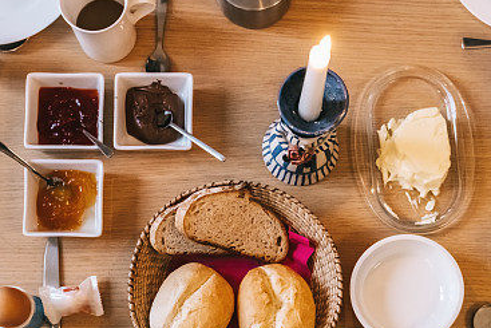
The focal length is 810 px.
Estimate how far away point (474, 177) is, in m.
0.919
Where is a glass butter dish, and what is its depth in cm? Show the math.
Position in the image: (399, 106)
Endpoints: (403, 66), (424, 233)
Apparent span = sqrt((424 - 403)^2 + (233 - 66)^2) = 168 px
True span: about 19.3 cm
Depth = focal length * true span / apparent span = 810 * 19.3 / 168 = 93.1 cm
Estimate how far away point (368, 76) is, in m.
0.934
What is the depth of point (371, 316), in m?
0.883
